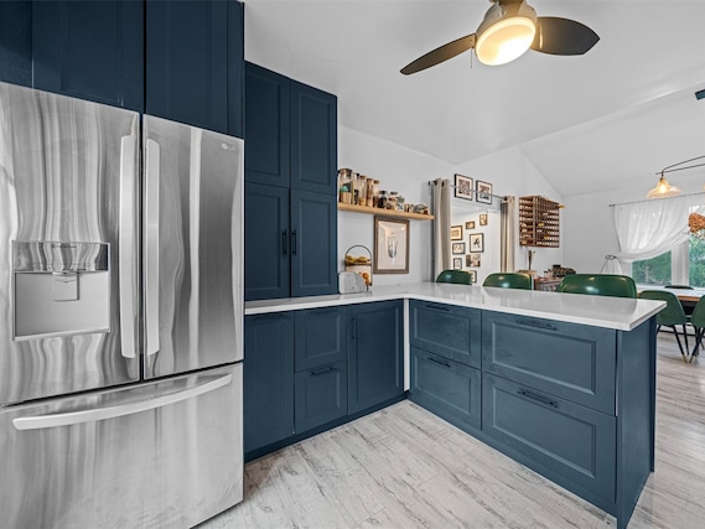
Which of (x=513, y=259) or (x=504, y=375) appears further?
(x=513, y=259)

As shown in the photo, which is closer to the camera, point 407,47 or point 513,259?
point 407,47

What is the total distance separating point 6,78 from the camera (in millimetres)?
1056

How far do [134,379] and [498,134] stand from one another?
3.65 metres

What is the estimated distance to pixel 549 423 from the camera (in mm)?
1631

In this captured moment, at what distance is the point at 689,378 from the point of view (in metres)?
3.02

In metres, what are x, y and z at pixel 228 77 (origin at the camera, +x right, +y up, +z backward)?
(-0.64, 0.96, -1.55)

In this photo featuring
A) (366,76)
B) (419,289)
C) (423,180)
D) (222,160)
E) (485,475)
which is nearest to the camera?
(222,160)

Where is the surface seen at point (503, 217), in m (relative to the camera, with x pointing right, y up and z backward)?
(2.50, 0.78, -4.99)

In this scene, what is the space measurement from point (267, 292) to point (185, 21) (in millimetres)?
1534

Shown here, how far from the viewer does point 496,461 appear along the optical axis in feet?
5.97

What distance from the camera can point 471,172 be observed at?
4.49 meters

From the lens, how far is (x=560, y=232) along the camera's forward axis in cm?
640

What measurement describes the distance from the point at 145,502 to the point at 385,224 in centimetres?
280

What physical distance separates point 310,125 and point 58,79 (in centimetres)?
152

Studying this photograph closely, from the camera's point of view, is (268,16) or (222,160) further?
(268,16)

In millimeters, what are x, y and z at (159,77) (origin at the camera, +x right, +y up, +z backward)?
(-859, 833, -1340)

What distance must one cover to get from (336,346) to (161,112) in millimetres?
1643

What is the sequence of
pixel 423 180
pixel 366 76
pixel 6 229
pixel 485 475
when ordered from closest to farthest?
pixel 6 229 < pixel 485 475 < pixel 366 76 < pixel 423 180

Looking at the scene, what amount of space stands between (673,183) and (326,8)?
6.35 meters

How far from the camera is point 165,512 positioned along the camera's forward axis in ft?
4.14

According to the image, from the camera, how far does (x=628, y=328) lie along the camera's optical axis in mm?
1282

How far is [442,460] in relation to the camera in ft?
6.01
